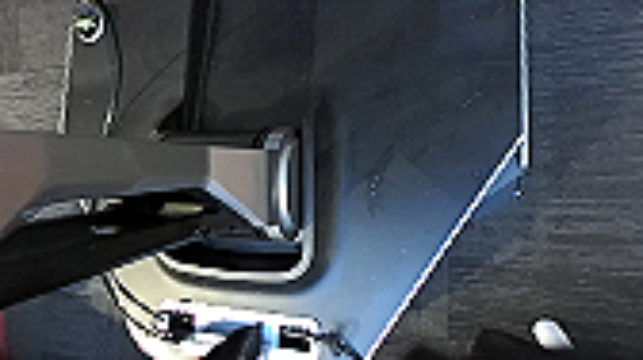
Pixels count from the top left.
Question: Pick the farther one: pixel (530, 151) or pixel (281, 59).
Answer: pixel (281, 59)

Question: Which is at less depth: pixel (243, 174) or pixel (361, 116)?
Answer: pixel (243, 174)

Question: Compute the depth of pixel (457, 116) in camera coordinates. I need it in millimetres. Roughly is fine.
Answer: 373mm

